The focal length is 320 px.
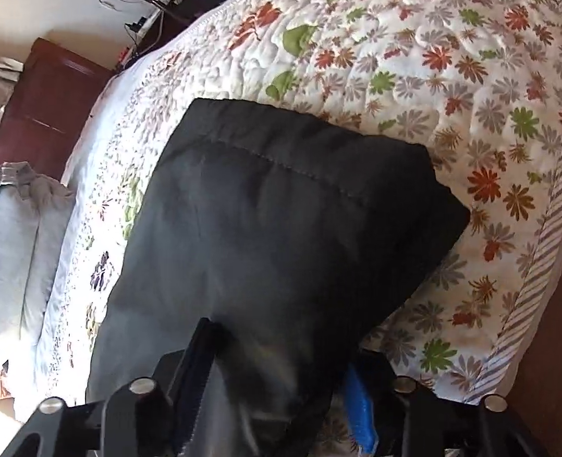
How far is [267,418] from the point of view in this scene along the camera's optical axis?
9.3 cm

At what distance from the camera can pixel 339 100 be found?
0.151 metres

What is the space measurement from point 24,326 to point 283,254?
4.107ft

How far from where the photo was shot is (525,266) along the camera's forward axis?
0.285 feet

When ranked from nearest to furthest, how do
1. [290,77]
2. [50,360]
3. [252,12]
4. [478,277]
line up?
[478,277]
[290,77]
[252,12]
[50,360]

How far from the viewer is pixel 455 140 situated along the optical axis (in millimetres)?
109

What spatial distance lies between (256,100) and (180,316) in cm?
14.8

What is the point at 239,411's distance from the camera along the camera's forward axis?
0.098 metres

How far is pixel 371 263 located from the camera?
0.092 meters

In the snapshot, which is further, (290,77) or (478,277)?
(290,77)

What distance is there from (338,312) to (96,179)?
0.750 metres

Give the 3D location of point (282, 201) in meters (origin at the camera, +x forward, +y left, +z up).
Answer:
(0.114, 0.000, 0.010)

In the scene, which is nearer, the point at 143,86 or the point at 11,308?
the point at 143,86

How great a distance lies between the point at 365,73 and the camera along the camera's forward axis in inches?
5.56

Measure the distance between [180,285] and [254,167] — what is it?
65 millimetres

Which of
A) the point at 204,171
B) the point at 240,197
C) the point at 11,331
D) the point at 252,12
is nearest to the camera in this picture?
the point at 240,197

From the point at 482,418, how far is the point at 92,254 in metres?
0.567

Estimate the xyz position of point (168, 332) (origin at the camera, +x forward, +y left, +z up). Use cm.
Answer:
(14.2, 5.4, -5.0)

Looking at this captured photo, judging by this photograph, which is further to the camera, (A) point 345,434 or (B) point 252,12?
(B) point 252,12

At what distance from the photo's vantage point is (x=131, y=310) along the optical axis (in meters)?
0.175

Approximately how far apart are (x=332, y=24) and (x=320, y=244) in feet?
0.505

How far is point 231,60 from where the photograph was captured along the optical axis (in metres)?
0.254

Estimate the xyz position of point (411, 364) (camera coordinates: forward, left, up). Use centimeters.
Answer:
(10.3, -4.8, -4.9)
